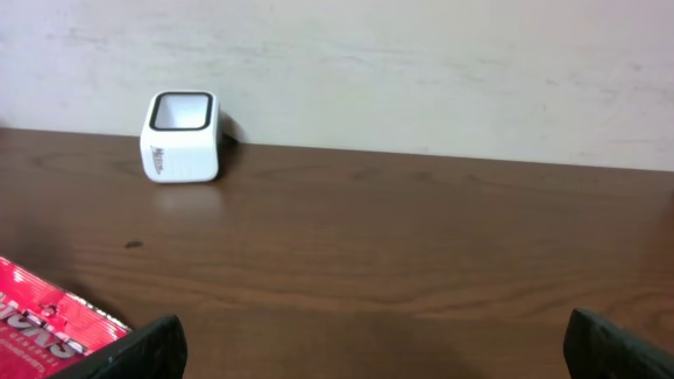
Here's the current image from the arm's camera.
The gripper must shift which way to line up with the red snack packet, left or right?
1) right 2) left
2) left
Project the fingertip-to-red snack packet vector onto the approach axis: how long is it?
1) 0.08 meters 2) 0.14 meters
2) 0.14 meters
